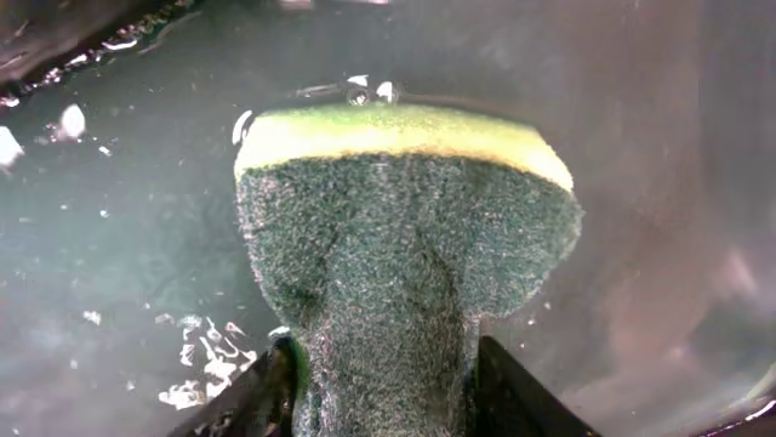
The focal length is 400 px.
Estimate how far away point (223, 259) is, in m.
0.09
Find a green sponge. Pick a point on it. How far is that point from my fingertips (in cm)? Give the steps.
Where the fingertips would meet: pixel (384, 359), depth ≈ 9.5 cm
Green sponge: pixel (410, 213), depth ≈ 6.8 cm
Ahead = object depth - fingertip depth = 6.8 - 9.5 = -2.7 cm
Right of the fingertips ≈ 0.5 cm
Down from the fingertips ≈ -3.5 cm
Distance = √(ahead² + right² + down²) = √((-2.7)² + 0.5² + (-3.5)²) = 4.4 cm
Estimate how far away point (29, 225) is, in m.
0.08
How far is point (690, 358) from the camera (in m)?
0.12
